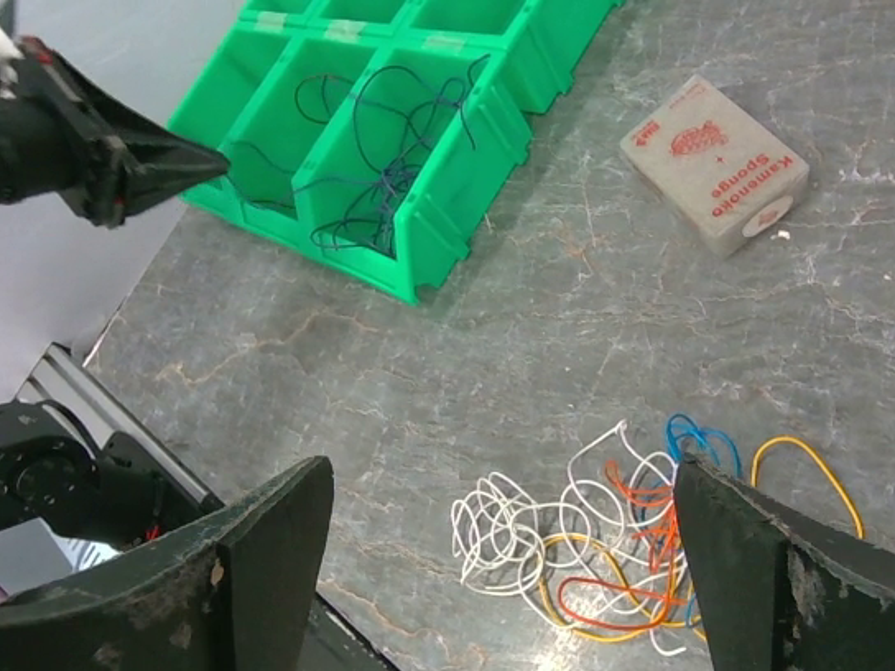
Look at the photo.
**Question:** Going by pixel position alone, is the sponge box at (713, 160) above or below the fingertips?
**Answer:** Above.

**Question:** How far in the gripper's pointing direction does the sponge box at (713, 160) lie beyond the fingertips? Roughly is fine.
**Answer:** 28 centimeters.

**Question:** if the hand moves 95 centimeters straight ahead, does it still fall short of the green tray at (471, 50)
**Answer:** No.

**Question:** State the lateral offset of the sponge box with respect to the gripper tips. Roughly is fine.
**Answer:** Right: 13 centimeters.

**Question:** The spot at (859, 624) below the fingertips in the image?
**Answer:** Yes.

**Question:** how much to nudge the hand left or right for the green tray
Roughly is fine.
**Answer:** Left: 2 centimeters.

